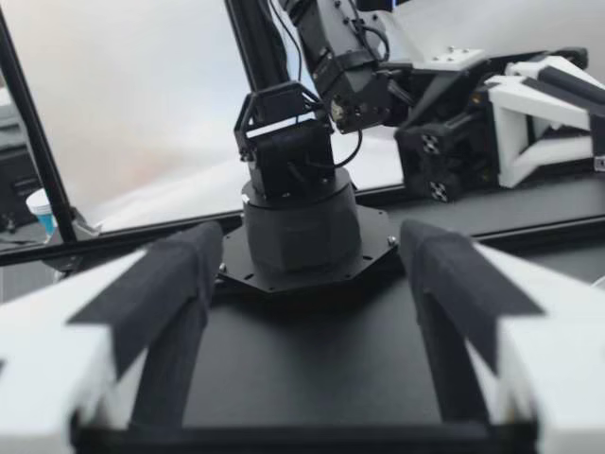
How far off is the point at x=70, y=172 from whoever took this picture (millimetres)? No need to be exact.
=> 821 millimeters
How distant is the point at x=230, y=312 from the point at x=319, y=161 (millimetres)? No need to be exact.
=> 182 millimeters
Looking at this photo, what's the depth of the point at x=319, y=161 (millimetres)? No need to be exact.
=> 598 millimeters
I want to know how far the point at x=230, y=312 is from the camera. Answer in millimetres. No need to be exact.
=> 626 millimeters
